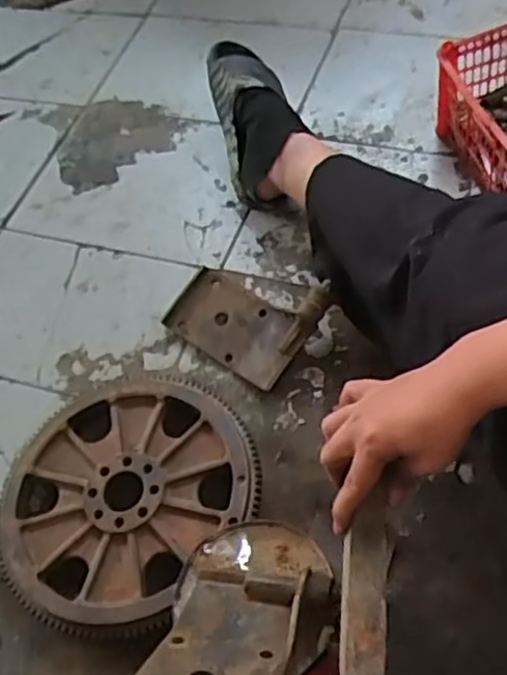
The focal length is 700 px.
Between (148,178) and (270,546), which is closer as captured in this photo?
(270,546)

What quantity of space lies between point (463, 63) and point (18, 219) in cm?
70.0

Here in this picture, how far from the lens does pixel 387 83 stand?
1.135m

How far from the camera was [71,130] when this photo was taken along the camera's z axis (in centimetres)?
121.1

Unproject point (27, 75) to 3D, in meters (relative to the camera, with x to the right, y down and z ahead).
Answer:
(-0.400, -0.464, 1.294)

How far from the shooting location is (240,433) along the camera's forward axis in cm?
82.9

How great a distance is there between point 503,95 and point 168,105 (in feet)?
1.776

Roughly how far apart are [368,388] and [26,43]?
106.8 cm

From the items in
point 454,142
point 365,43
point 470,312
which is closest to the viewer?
point 470,312

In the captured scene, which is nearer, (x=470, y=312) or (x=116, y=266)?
(x=470, y=312)

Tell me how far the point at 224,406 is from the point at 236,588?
0.899 ft

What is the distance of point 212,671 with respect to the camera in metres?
0.522

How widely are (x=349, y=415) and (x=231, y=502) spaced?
0.269 metres

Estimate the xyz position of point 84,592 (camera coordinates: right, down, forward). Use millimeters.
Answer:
(-181, 275, 746)

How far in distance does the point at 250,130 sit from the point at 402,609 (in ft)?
2.269

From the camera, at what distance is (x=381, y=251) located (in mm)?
788

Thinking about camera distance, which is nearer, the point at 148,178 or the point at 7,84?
the point at 148,178

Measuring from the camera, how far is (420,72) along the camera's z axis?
44.50 inches

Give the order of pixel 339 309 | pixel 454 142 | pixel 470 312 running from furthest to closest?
pixel 454 142
pixel 339 309
pixel 470 312

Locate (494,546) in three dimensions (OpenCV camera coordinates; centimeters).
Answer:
(26.5, 23.1, 74.3)

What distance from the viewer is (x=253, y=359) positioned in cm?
90.5

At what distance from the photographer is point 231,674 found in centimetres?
51.8

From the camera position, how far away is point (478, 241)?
0.644 meters
